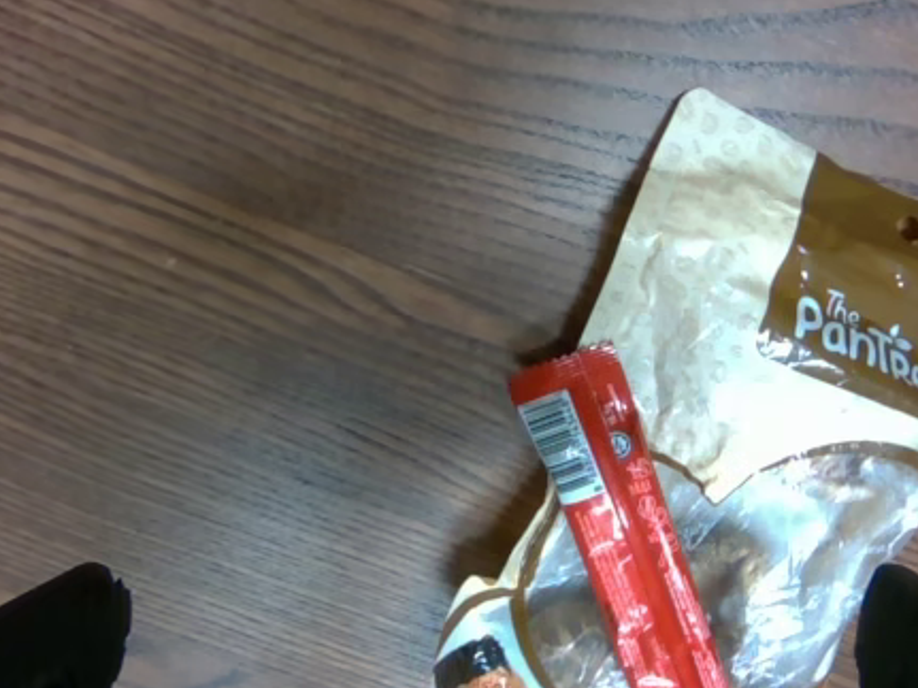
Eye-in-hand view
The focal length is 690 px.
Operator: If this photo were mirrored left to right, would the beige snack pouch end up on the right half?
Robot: no
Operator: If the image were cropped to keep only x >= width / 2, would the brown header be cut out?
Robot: no
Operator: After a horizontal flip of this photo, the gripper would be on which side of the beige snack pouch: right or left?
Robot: right
